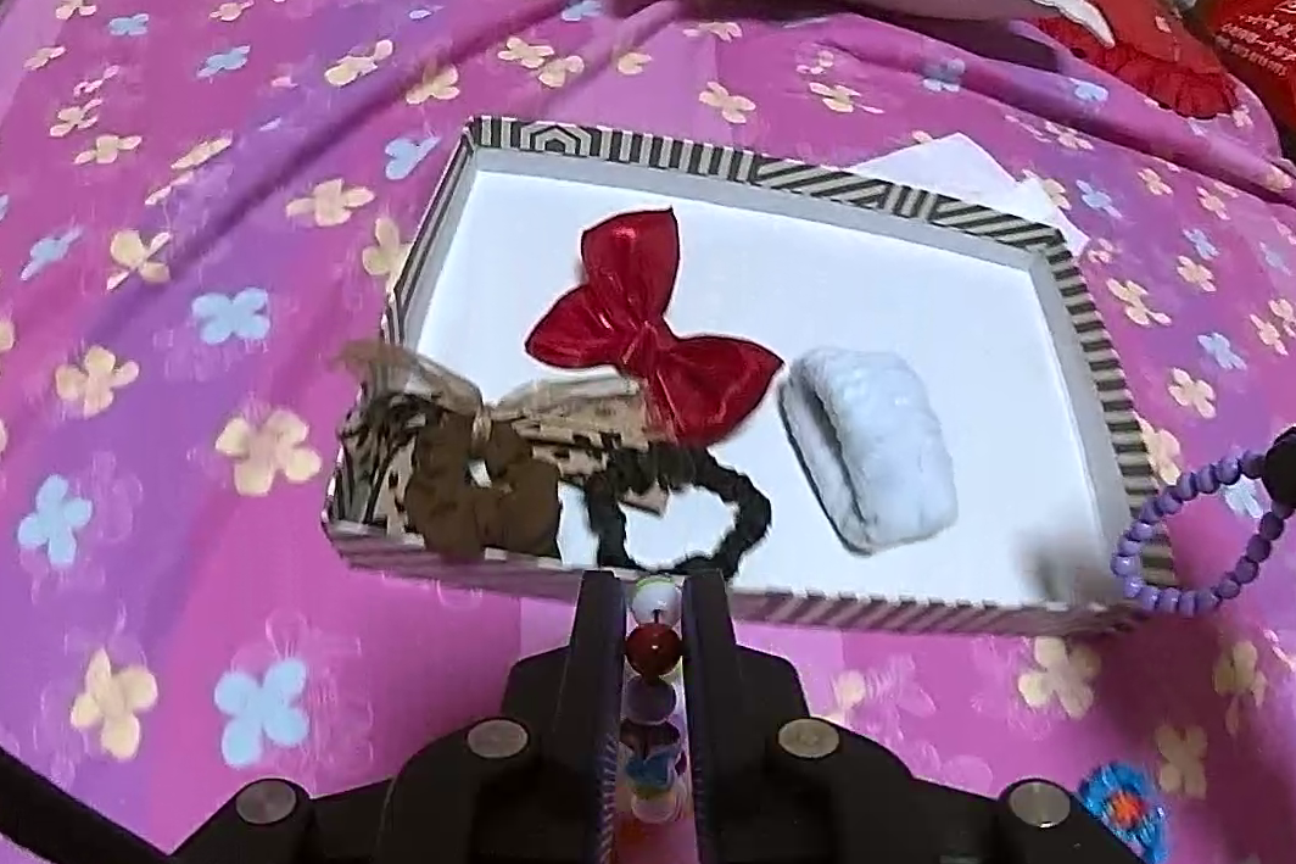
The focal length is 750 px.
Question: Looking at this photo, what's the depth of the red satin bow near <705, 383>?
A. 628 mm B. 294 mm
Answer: B

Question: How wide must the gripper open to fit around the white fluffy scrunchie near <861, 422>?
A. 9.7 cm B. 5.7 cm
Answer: B

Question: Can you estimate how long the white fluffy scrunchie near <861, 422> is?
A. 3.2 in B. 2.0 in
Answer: A

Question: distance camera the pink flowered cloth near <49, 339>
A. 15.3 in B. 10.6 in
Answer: B

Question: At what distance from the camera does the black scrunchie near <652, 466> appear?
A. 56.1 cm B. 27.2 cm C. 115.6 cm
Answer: B

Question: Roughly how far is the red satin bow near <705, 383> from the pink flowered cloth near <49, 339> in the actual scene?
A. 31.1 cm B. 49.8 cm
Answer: A

